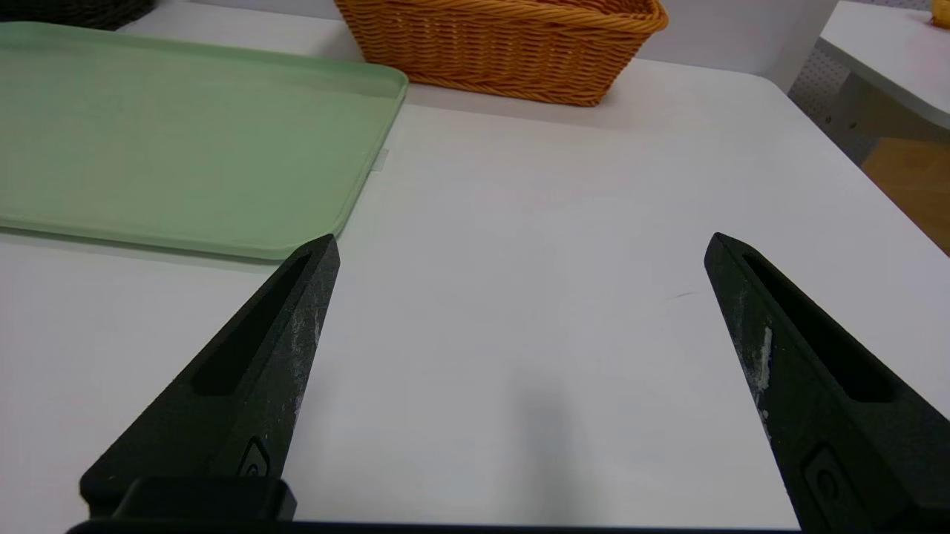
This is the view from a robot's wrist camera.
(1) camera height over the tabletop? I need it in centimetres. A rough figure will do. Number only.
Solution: 18
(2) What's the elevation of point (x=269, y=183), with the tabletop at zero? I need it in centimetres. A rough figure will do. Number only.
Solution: 0
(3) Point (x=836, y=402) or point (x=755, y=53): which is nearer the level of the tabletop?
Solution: point (x=755, y=53)
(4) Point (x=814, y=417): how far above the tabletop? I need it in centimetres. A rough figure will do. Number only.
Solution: 12
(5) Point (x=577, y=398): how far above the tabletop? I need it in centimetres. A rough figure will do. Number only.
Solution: 0
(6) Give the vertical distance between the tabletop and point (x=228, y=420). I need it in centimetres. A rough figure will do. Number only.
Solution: 12
